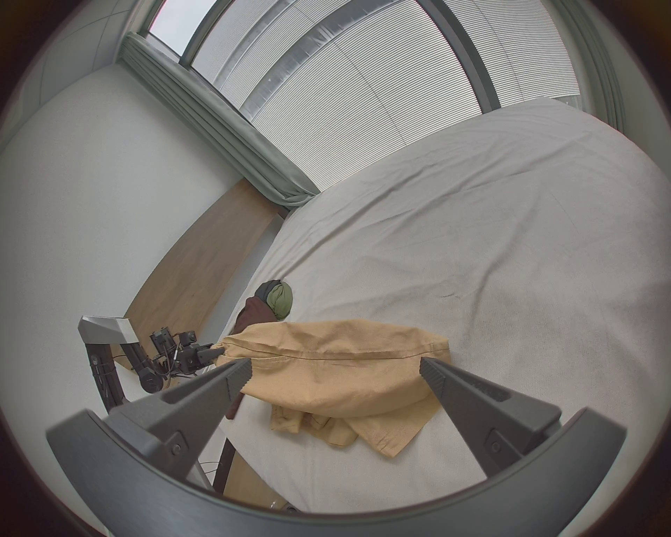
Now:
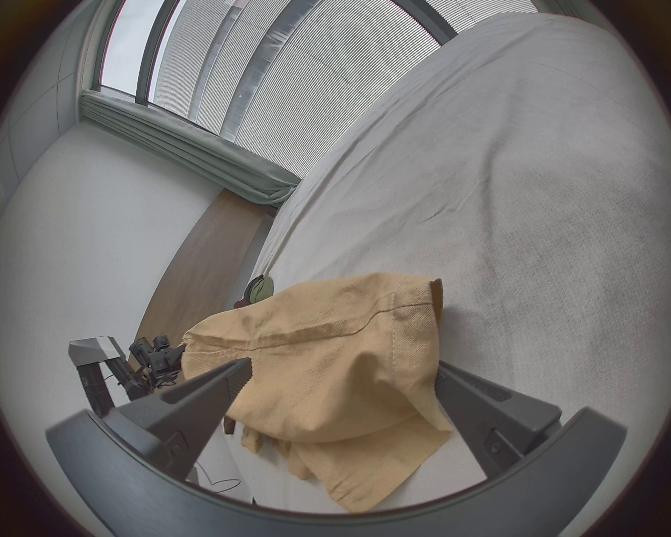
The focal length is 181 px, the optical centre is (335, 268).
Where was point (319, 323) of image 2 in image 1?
[383, 348]
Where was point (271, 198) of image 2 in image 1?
[287, 200]
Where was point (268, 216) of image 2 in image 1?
[279, 216]
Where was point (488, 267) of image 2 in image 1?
[468, 335]
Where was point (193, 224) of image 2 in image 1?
[207, 206]
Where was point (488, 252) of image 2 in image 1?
[469, 327]
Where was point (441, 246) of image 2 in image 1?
[447, 316]
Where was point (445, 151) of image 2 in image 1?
[463, 251]
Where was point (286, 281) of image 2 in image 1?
[311, 295]
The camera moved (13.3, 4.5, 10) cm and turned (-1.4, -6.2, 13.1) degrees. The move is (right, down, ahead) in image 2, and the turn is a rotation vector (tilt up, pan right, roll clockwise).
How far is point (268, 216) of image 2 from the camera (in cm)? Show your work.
Same point in image 1: (279, 216)
Lens distortion: small
Without the rotation = (279, 216) rotated by (1.4, 6.2, -13.1) degrees = (289, 224)
Disparity in x = 289 - 268 = 21 px
Pixels from centre = 289 - 335 = -46 px
Depth = (focal length * move right - pixels from centre * move ahead) / disparity = (181 * 13.3 - (-46) * 10) / 21 = (2407.3 - (-460)) / 21 = 2867.3 / 21 = 136.5 cm
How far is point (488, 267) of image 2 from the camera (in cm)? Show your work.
Same point in image 1: (468, 335)
Lens distortion: too large to triangulate
Depth by eye: about 10.4 cm
